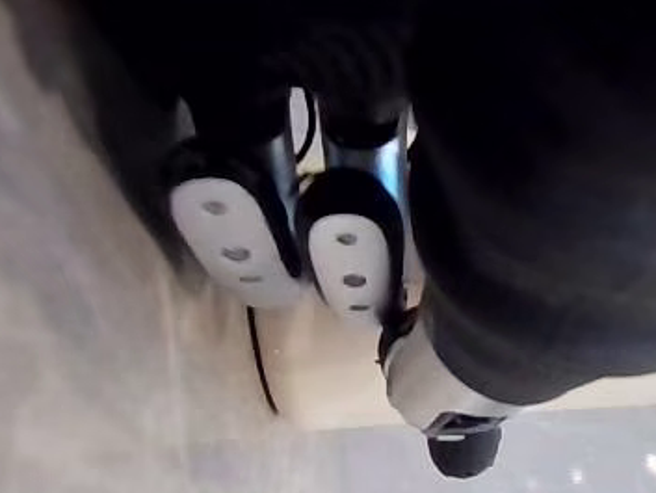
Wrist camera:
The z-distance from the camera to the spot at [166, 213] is 11 cm.
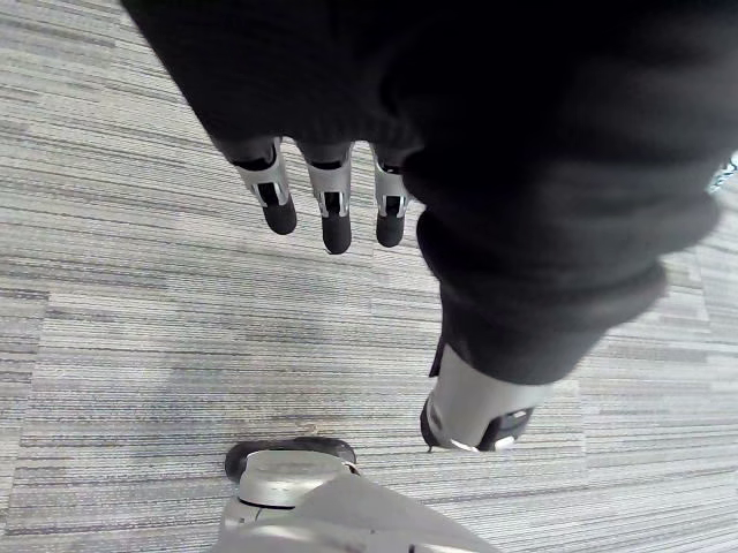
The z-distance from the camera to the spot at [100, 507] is 47 cm.
